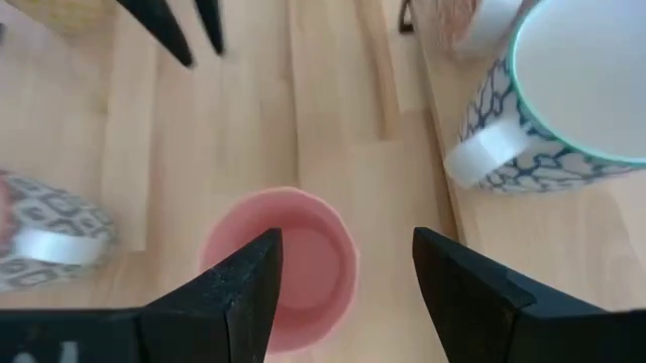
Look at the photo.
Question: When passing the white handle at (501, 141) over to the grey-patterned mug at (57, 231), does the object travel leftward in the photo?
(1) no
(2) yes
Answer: 2

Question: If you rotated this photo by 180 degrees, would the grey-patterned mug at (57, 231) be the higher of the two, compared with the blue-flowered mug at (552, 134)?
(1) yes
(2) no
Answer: 1

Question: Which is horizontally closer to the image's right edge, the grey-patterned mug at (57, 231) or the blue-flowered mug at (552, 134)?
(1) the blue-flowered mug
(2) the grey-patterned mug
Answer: 1

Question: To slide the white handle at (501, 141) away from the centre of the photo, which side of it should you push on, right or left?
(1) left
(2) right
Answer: 1

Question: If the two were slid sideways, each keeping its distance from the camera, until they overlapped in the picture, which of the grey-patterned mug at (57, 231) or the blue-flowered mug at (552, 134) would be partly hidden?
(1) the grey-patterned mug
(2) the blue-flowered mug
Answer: 1

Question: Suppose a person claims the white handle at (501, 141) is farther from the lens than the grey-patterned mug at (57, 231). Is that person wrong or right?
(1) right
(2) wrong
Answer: 2

